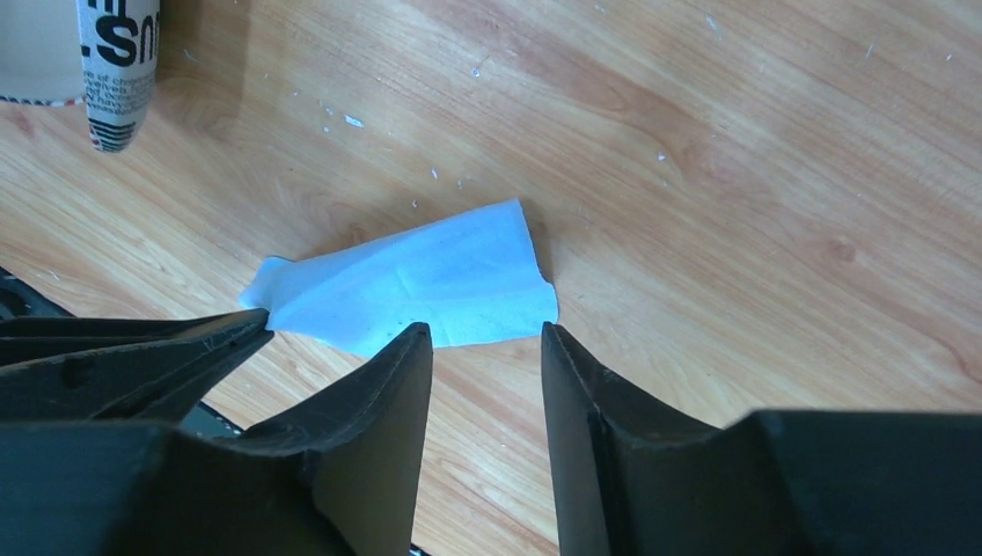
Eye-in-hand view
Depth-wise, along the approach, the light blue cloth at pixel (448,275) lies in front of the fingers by 0.05 meters.
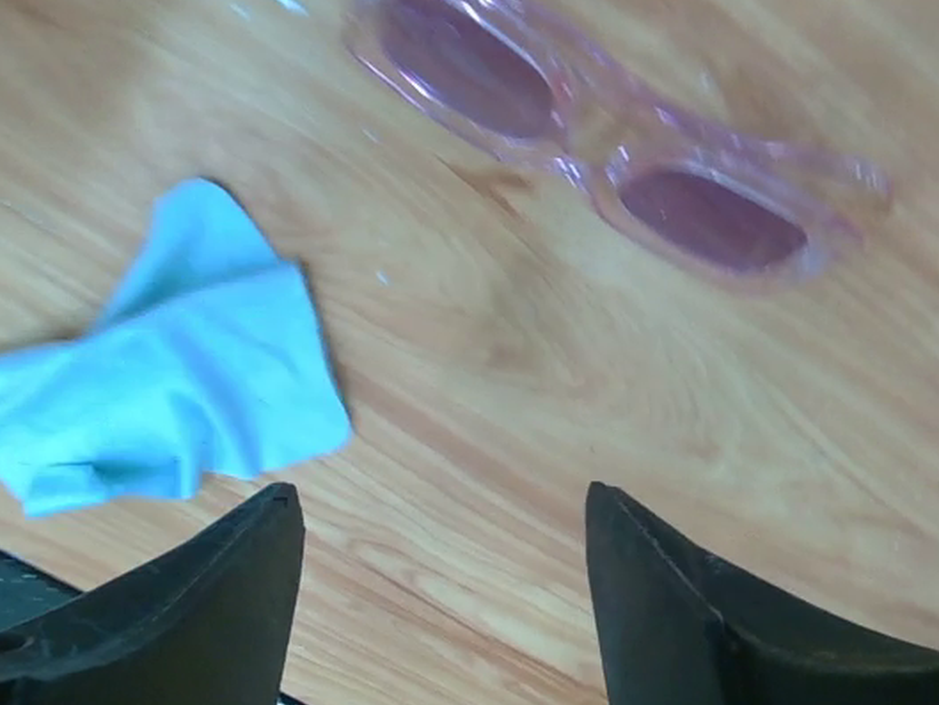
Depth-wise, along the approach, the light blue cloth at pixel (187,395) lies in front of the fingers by 0.08 meters.
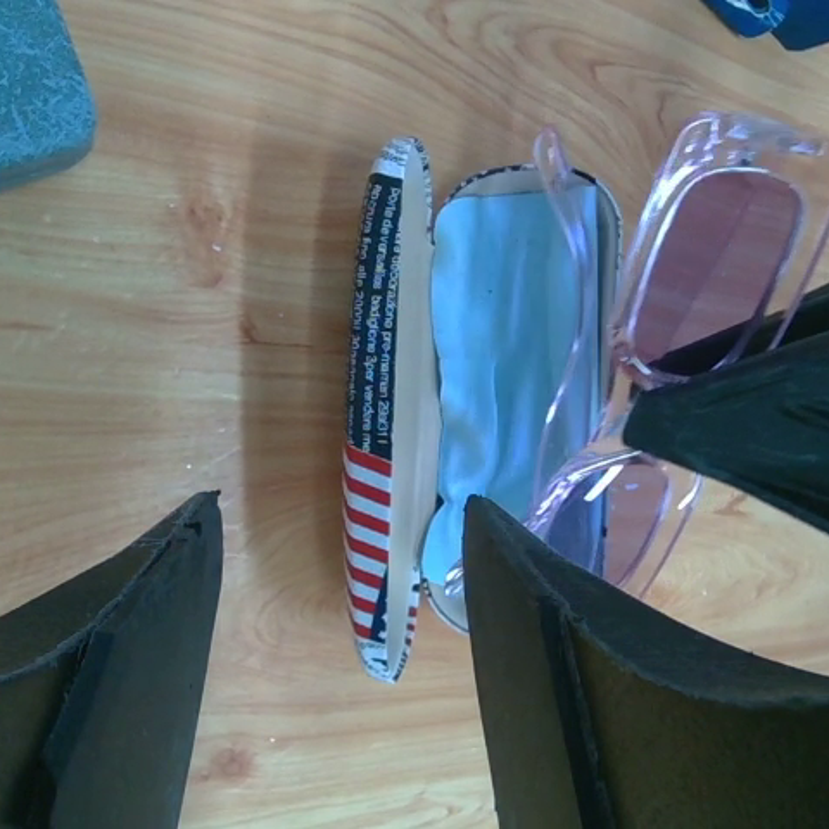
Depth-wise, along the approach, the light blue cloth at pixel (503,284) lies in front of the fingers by 0.11 meters.
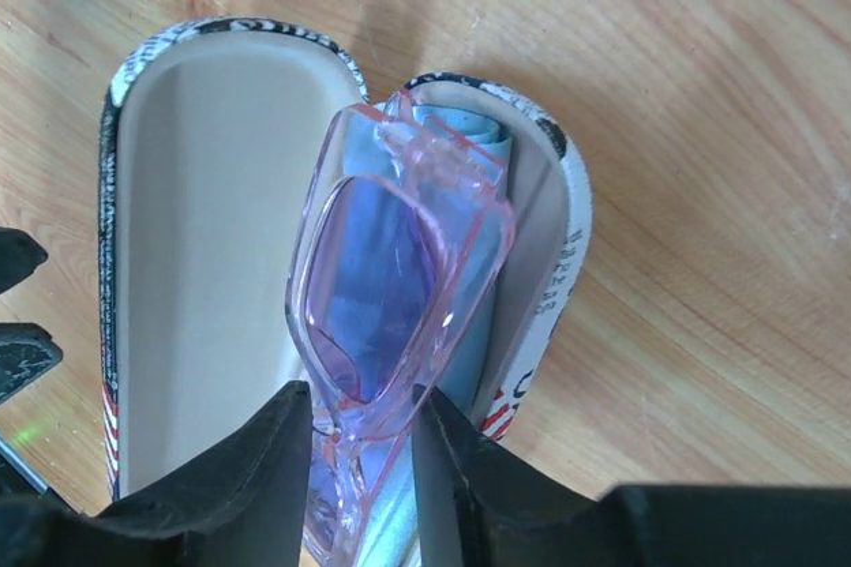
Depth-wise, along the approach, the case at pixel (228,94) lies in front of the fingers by 0.04 meters.
